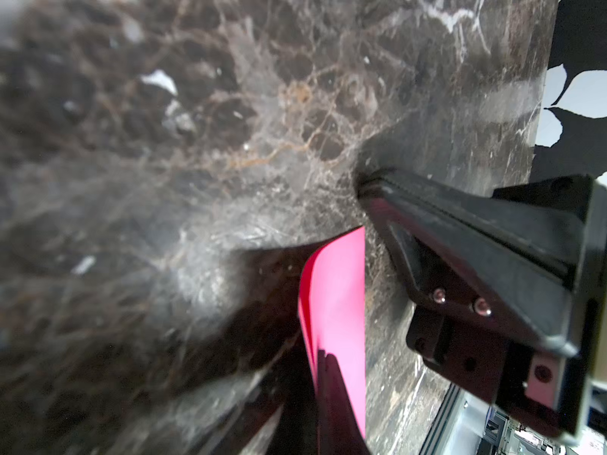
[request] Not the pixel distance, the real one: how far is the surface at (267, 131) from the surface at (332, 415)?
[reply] Approx. 72 mm.
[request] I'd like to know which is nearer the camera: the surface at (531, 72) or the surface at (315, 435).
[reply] The surface at (315, 435).
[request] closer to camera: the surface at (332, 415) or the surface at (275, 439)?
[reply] The surface at (332, 415).
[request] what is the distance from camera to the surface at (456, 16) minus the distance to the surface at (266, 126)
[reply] Approx. 65 mm.
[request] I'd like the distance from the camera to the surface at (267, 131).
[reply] Approx. 69 mm.
